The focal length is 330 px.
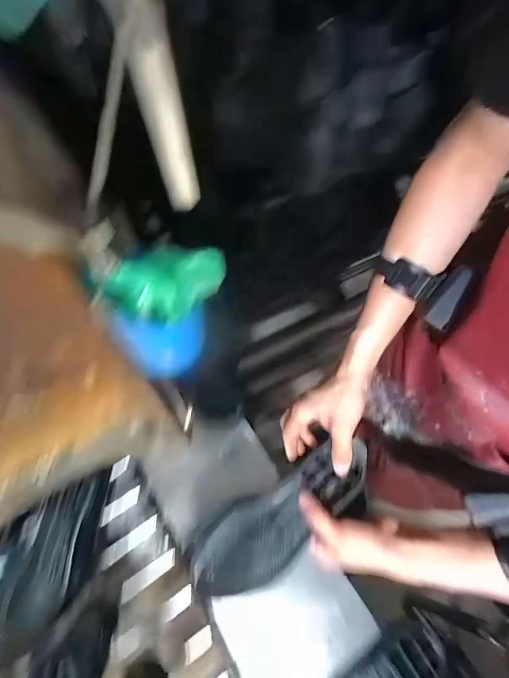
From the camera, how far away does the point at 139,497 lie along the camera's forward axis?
671 mm

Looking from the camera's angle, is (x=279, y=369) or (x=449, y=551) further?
(x=279, y=369)

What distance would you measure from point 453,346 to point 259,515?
1.127ft

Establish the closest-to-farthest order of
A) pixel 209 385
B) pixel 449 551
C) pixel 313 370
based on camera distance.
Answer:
pixel 449 551 < pixel 209 385 < pixel 313 370

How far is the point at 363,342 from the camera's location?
403mm

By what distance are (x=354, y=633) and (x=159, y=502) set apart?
417 millimetres

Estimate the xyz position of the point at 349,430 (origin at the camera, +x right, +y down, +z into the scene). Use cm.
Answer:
(11.9, 11.5, 41.0)

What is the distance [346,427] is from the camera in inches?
16.17

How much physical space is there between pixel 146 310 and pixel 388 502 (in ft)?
3.300

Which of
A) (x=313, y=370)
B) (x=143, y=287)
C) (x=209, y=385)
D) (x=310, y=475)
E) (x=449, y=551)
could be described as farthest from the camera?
(x=313, y=370)

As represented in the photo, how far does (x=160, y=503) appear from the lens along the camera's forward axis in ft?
2.206

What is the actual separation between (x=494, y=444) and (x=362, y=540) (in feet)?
0.648

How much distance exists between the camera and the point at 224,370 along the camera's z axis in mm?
1319

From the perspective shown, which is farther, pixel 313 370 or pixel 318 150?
pixel 313 370

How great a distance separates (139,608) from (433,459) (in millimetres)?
614

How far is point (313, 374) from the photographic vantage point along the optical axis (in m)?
1.494

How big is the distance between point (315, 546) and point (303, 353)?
1015 mm

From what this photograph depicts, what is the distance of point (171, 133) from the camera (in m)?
0.369

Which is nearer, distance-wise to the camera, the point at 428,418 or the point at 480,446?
the point at 480,446

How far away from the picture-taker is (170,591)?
609 mm

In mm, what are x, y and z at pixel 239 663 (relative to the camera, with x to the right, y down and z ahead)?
(-26, 557, 562)

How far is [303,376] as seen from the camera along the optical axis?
4.876 ft

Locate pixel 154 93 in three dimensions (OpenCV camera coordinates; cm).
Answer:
(-10.1, -24.7, 33.0)
